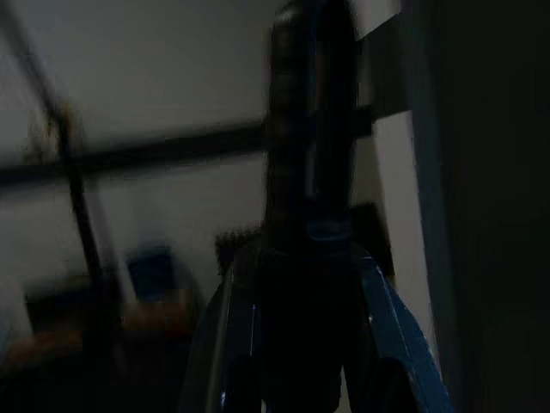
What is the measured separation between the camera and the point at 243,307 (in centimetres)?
7.0

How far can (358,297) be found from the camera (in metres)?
0.074

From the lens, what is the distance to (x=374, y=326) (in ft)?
0.218

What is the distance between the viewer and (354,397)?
6.9cm

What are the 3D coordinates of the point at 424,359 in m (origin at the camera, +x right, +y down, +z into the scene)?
(0.027, 0.028, 0.062)

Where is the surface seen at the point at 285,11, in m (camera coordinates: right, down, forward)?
(0.002, -0.039, 0.068)

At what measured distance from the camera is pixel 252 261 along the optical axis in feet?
0.266

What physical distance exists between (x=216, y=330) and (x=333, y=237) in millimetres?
30

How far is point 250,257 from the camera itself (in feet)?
0.270

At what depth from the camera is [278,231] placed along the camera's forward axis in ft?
0.241

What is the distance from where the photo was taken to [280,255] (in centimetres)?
7.4

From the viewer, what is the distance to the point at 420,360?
2.43 inches

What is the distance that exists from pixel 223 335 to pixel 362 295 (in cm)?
3.0

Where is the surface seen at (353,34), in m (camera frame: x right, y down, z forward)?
(0.015, -0.033, 0.066)
